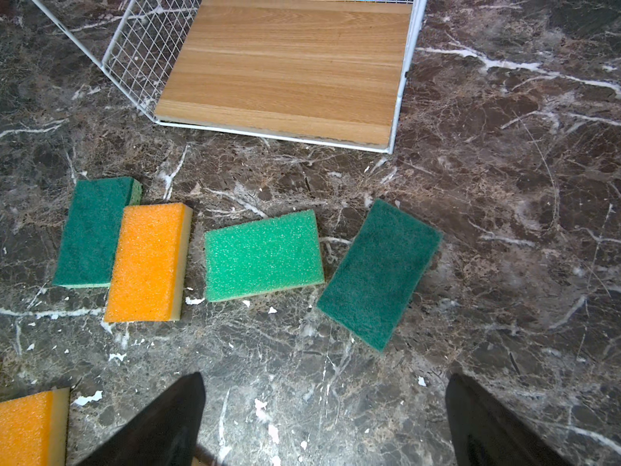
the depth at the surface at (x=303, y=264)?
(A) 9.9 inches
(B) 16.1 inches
A
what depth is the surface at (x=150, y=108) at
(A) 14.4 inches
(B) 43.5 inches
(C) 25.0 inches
A
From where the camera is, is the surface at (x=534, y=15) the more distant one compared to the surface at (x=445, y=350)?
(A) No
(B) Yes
B
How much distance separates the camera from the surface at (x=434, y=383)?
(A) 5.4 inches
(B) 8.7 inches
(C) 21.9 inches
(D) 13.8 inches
B
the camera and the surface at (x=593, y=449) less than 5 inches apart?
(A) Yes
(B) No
B
